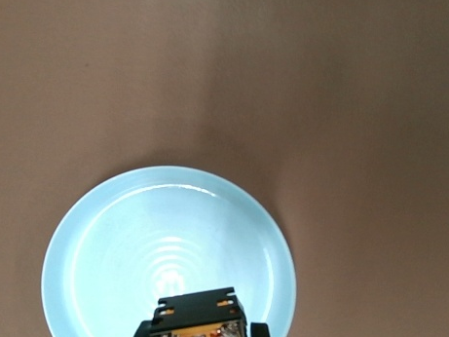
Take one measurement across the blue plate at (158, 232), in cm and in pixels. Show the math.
True size ≈ 18.3 cm
Opposite edges: (42, 278), (288, 250)
Size in pixels = √((288 − 42)² + (278 − 250)²) = 248 px
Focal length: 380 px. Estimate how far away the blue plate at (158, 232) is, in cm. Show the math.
Distance = focal length × true size / size in pixels = 380 × 18.3 / 248 = 28.0 cm
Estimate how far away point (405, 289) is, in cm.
30.1
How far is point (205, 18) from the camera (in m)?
0.271
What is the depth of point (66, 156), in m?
0.280
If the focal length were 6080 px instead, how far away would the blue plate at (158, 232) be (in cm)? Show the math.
Distance = focal length × true size / size in pixels = 6080 × 18.3 / 248 = 448.6 cm
